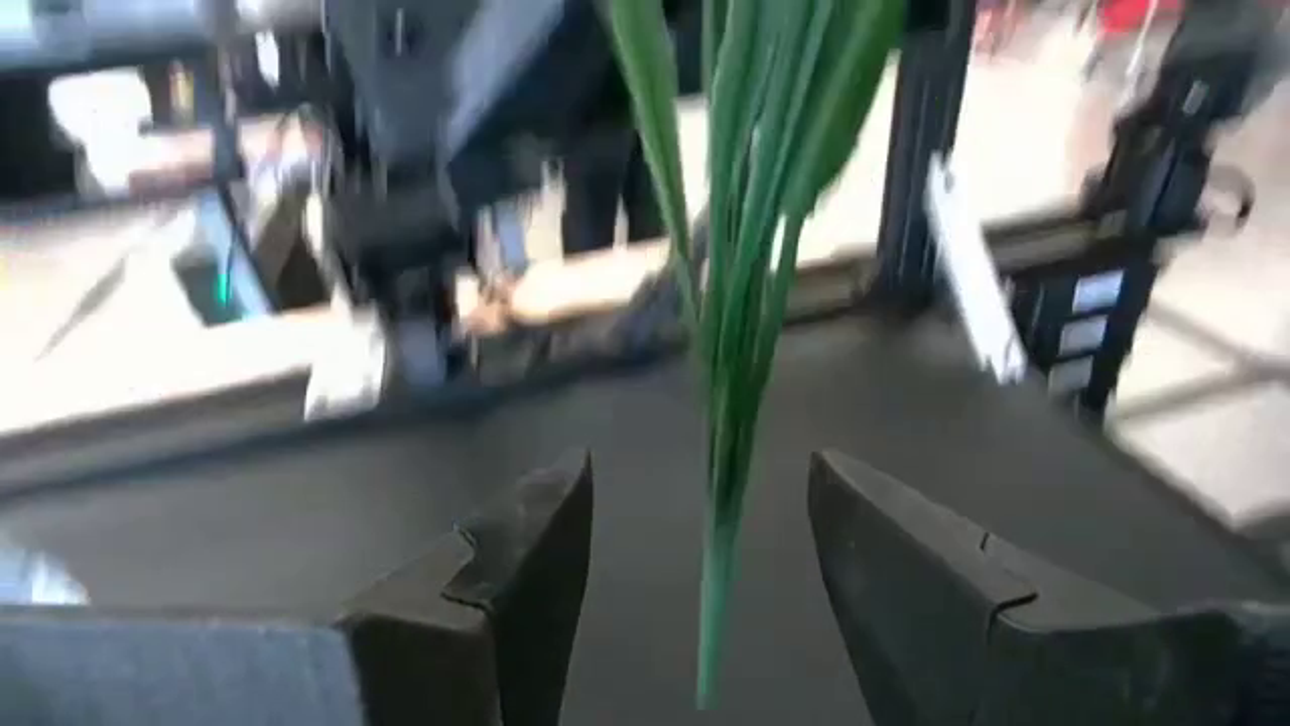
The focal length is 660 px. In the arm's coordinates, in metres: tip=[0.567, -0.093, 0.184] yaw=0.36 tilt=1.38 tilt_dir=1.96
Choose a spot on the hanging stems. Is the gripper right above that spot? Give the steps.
Hanging stems: pixel (742, 303)
Where the gripper would land: (709, 483)
Offset right in the picture ≈ 0.007 m
Offset up in the picture ≈ -0.002 m
Picture right, in the arm's axes = (cos(yaw), sin(yaw)) = (cos(0.36), sin(0.36)) = (0.936, 0.352)
Picture up, in the arm's axes = (-sin(yaw), cos(yaw)) = (-0.352, 0.936)
Move = offset right · picture right + offset up · picture up = 0.007 · (0.936, 0.352) + (-0.002) · (-0.352, 0.936) = (0.007, 0.001) m
New position = tip + move = (0.567, -0.093) + (0.007, 0.001) = (0.574, -0.092) m
Length of the move = √(0.007² + 0.001²) = 0.007 m
Lined up (within 0.02 m)? 0.007 < 0.02, so yes
